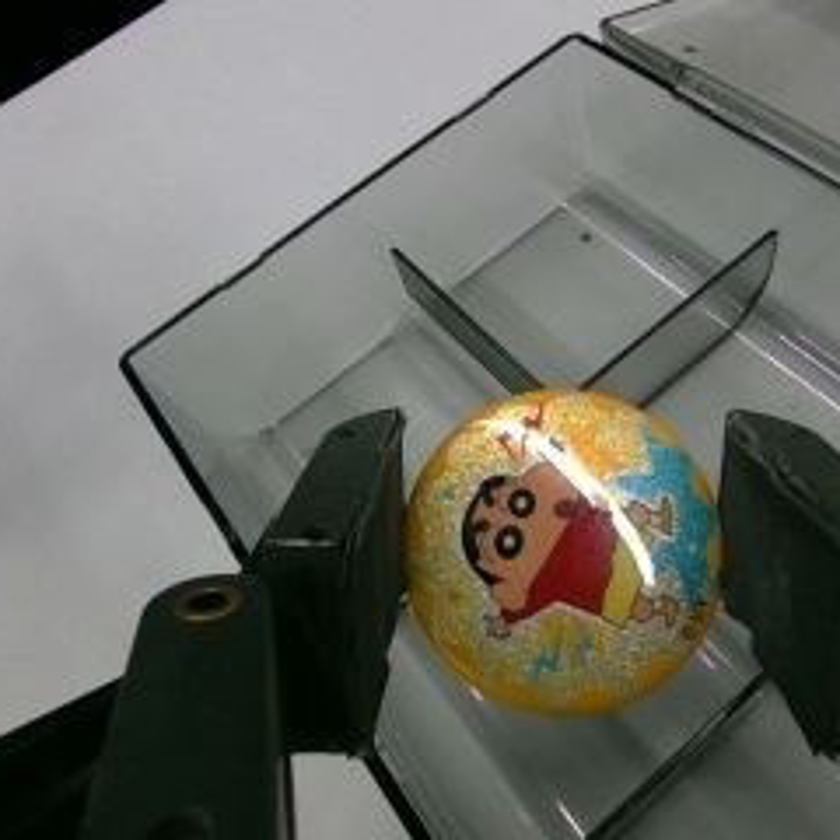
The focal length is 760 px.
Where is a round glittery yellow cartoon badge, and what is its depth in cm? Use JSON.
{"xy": [561, 526], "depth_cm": 8.6}
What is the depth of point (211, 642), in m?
0.061
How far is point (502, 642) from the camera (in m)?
0.084
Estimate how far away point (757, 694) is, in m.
0.135
